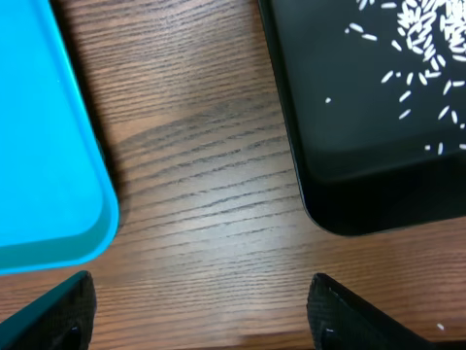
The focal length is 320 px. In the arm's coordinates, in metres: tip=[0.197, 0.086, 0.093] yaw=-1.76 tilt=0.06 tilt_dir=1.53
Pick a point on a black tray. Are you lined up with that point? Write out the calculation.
Black tray: at (379, 186)
Where the gripper would land: (211, 158)
Offset right in the picture ≈ 0.092 m
Offset up in the picture ≈ -0.007 m
Picture right, in the arm's axes = (cos(yaw), sin(yaw)) = (cos(-1.76), sin(-1.76)) = (-0.188, -0.982)
Picture up, in the arm's axes = (-sin(yaw), cos(yaw)) = (0.982, -0.188)
Move = offset right · picture right + offset up · picture up = 0.092 · (-0.188, -0.982) + (-0.007) · (0.982, -0.188) = (-0.024, -0.089) m
Goal = tip + move = (0.197, 0.086) + (-0.024, -0.089) = (0.173, -0.003) m
Distance to move = √((-0.024)² + (-0.089)²) = 0.092 m
Lined up (within 0.02 m)? 0.092 ≥ 0.02, so no
